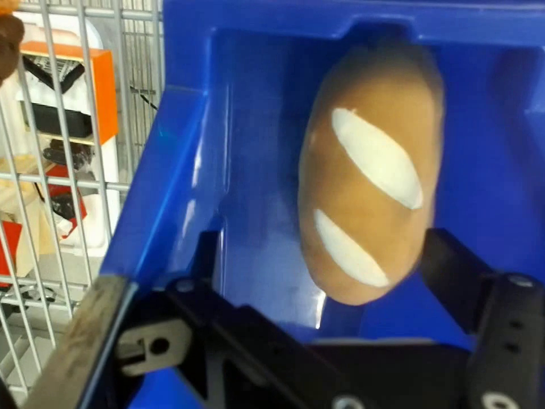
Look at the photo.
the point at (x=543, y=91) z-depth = 5.9 inches.
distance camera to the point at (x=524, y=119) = 6.1 inches.
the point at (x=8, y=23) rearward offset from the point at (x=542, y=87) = 2.3 inches.
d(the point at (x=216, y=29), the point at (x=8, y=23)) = 5.2 inches.
